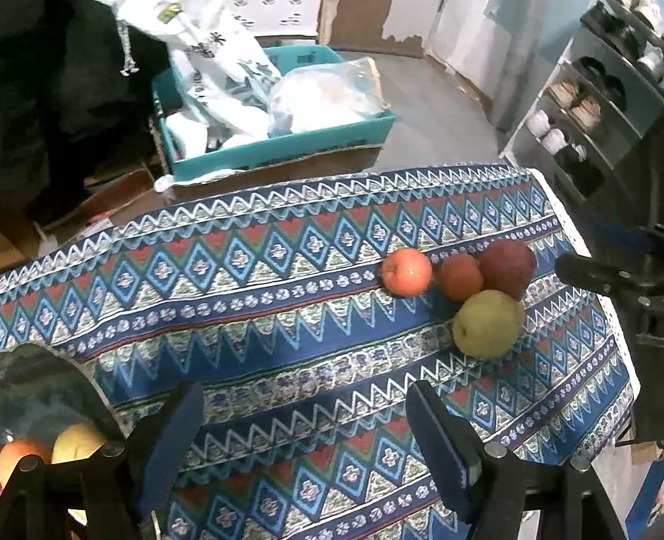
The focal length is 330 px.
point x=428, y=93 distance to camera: 1284 millimetres
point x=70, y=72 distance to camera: 301 millimetres
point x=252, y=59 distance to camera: 458 millimetres
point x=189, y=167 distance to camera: 367 millimetres
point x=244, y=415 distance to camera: 221 millimetres
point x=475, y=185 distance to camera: 397 millimetres
